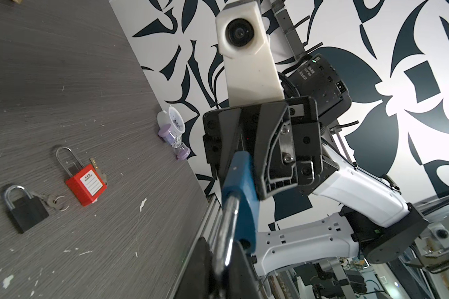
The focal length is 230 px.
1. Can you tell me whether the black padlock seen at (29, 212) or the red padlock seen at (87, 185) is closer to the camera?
black padlock
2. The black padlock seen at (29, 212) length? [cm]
5.1
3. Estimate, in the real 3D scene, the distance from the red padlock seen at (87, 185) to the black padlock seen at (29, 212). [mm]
79
